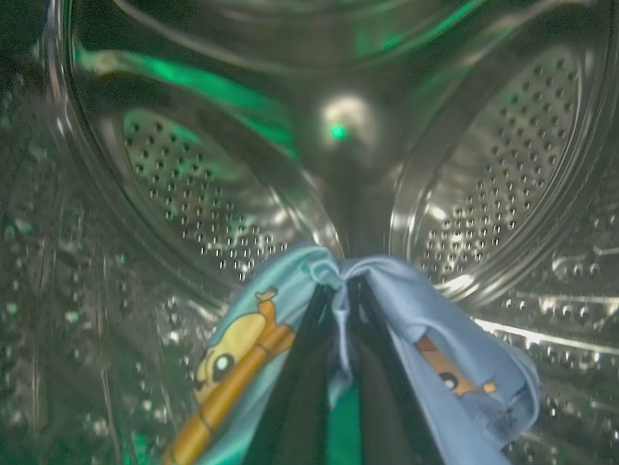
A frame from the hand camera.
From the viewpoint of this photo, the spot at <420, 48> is 27.2 centimeters away.
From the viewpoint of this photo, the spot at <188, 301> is 37.6 centimeters away.
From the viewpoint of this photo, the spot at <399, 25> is 26.4 centimeters away.
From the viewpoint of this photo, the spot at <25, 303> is 24.6 centimeters away.
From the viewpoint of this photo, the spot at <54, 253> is 28.1 centimeters away.
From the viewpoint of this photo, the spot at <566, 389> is 23.6 centimeters away.
